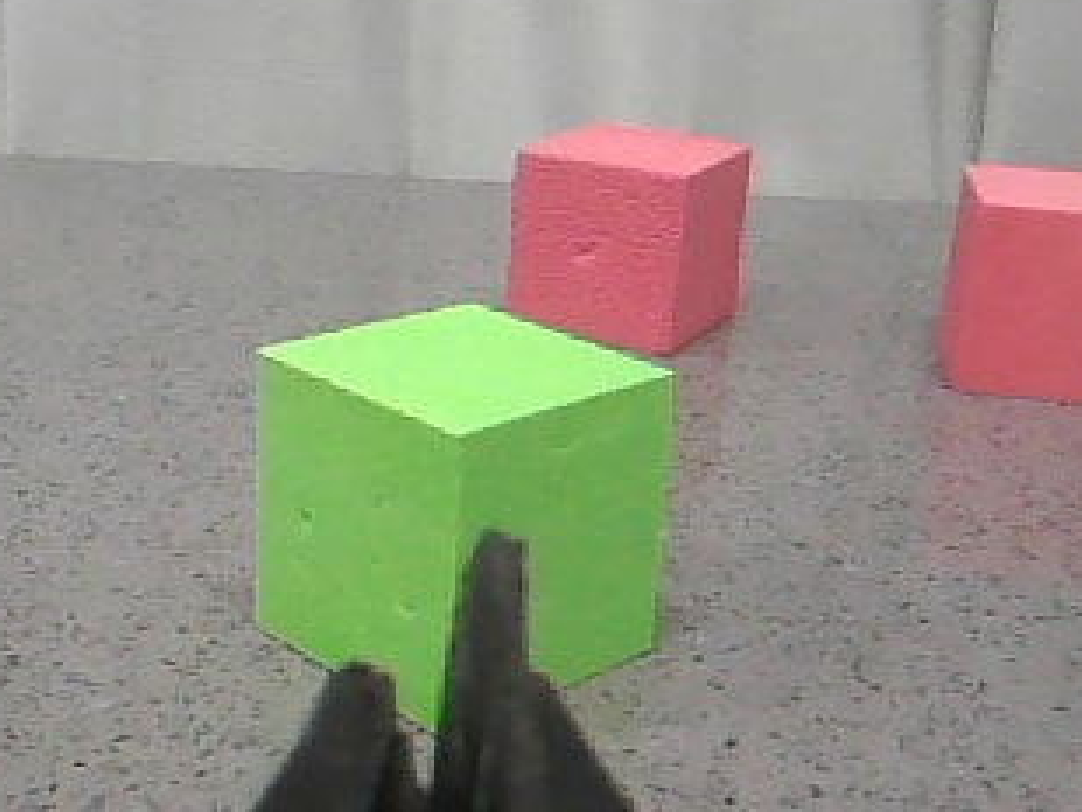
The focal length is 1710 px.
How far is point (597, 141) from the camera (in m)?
0.574
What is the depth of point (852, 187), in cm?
79.1
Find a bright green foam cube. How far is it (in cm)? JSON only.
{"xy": [428, 428], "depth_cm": 30.8}
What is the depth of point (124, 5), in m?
0.770
